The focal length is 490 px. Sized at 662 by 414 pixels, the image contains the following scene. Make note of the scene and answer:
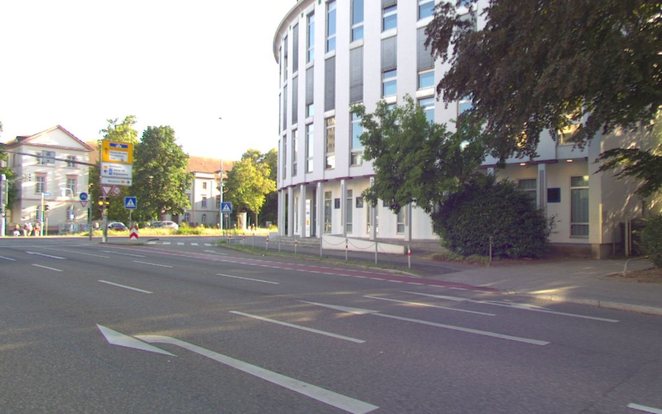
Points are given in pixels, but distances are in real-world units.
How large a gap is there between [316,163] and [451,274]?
57.6 feet

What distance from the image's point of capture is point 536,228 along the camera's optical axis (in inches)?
719

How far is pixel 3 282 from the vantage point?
1123 centimetres

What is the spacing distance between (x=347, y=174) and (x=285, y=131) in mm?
9324

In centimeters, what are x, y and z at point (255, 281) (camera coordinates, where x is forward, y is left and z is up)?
(1250, 189, -181)

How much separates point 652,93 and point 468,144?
9.51 meters

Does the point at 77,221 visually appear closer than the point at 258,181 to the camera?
No

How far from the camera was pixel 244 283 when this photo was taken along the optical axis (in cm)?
1199

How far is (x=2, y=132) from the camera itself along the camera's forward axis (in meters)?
72.2

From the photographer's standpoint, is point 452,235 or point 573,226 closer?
point 452,235

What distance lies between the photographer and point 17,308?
7928 millimetres

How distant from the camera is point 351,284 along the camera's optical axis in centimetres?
1209

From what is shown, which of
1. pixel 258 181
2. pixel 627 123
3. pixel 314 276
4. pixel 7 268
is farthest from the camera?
pixel 258 181

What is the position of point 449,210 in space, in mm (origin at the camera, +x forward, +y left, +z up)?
(19840, -4878, -165)

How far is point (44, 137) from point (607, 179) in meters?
77.5

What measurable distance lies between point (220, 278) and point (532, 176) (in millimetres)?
16180

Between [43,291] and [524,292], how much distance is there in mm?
10085

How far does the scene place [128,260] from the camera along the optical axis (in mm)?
18492

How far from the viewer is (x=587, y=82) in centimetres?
916

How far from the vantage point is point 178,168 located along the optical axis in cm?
7811

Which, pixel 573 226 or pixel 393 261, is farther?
pixel 573 226

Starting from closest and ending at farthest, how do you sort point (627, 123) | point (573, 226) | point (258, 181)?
point (627, 123) < point (573, 226) < point (258, 181)

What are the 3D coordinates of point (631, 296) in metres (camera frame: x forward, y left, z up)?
(9.86, -6.24, -1.80)
